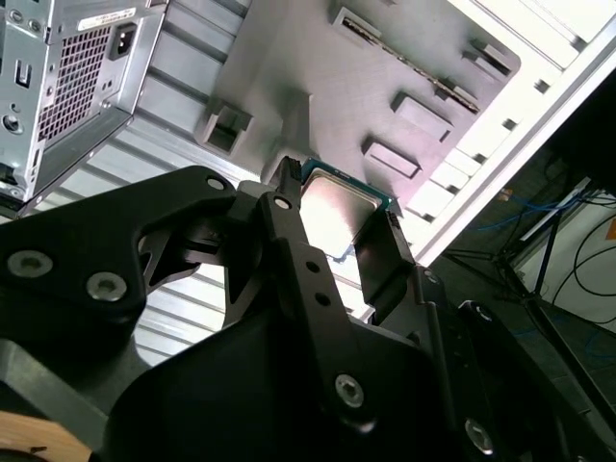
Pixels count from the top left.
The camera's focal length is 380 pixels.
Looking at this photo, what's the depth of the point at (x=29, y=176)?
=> ~7.7 in
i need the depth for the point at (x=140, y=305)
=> ~2.6 in
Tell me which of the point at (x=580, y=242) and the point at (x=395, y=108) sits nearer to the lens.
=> the point at (x=395, y=108)
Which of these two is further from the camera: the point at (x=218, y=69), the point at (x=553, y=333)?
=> the point at (x=553, y=333)
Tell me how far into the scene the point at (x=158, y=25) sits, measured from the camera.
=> ~11.8 in
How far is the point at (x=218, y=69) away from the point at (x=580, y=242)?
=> ~56.2 in
